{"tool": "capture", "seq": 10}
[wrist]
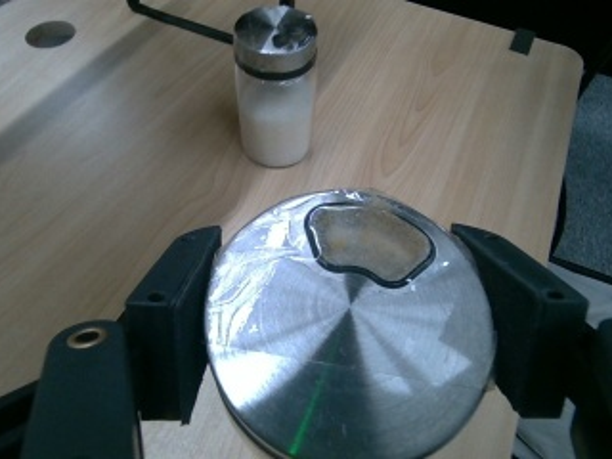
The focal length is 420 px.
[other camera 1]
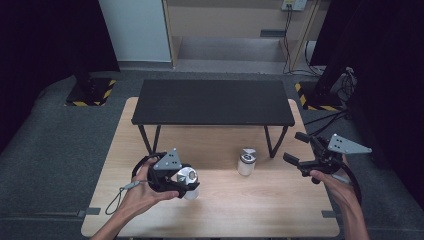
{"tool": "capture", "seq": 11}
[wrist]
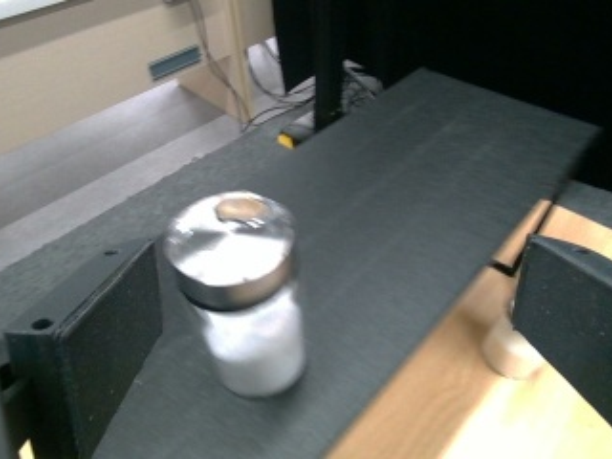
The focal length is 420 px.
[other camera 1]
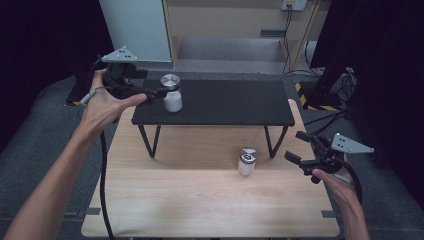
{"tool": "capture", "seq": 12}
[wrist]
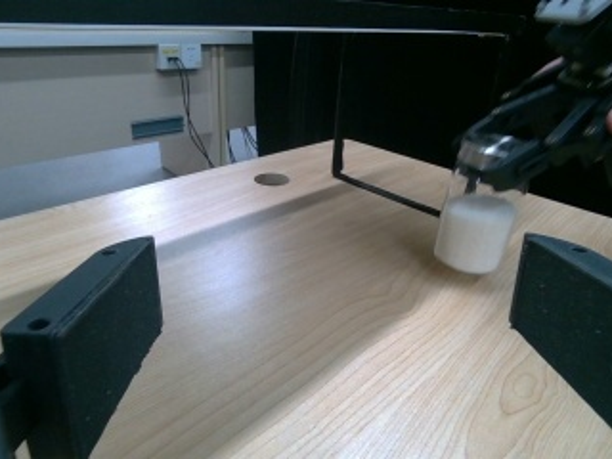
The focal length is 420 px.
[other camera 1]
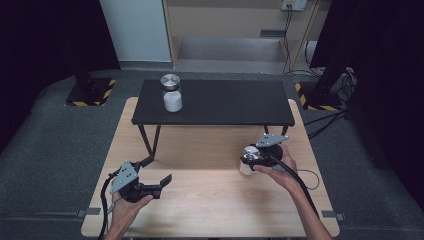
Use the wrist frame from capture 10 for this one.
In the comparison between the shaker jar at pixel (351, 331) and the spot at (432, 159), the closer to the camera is the shaker jar at pixel (351, 331).
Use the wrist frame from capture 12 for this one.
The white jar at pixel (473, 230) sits 44.1 centimeters from the camera.
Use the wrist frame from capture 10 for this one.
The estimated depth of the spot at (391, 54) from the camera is 63.0 centimeters.
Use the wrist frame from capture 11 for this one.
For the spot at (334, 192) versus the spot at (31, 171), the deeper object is the spot at (31, 171).
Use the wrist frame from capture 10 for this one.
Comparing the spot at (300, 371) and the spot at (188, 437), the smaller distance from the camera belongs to the spot at (300, 371).
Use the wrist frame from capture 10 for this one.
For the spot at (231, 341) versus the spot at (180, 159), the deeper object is the spot at (180, 159).
